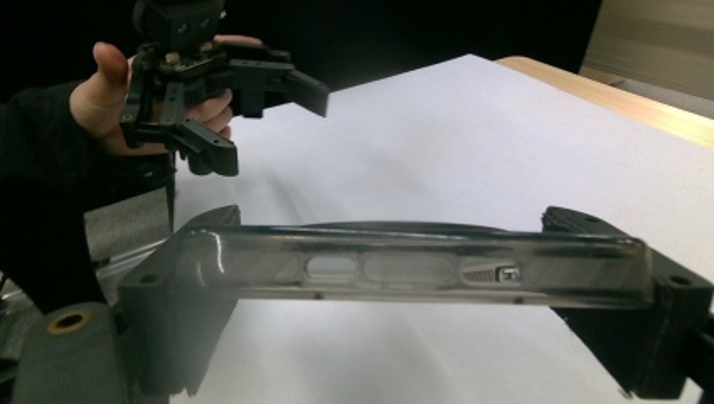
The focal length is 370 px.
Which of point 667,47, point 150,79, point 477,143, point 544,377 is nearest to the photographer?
point 544,377

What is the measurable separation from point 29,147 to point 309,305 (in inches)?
9.96

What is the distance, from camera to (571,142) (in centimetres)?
38.5

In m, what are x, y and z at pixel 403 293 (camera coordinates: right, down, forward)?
(0.009, 0.018, 0.070)

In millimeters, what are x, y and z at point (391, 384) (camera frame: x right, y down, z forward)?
(21, 108, 214)

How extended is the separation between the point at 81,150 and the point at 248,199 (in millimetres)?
148

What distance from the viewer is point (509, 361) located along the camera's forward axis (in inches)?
8.54

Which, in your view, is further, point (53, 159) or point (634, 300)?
point (53, 159)

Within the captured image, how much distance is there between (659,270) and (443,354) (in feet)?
0.573

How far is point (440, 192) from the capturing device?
34.8cm

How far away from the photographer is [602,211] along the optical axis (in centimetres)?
30.1

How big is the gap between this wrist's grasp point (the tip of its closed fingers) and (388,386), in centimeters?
14.5

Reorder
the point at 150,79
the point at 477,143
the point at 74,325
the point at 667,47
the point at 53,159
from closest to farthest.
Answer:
the point at 74,325, the point at 150,79, the point at 53,159, the point at 477,143, the point at 667,47

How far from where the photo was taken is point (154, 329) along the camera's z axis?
69 mm

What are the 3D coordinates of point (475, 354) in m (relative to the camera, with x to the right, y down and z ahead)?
(0.073, 0.094, 0.222)

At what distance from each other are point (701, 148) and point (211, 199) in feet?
1.616

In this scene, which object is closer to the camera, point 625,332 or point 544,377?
point 625,332

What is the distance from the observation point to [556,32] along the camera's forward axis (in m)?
1.234

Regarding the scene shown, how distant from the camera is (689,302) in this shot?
0.066 meters

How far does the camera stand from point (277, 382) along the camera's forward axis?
0.736ft

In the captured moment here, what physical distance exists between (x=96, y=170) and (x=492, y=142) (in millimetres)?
383

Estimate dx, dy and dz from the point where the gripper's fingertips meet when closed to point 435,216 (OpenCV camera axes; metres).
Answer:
(0.061, 0.007, 0.211)

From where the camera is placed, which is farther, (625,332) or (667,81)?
(667,81)

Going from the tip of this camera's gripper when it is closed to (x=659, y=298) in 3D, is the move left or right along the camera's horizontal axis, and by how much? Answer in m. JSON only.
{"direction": "right", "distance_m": 0.047}

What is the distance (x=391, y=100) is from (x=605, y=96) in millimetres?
293

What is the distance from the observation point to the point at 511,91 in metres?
0.495

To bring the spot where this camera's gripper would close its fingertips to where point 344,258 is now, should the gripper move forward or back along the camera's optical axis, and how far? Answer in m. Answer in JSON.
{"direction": "back", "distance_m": 0.043}
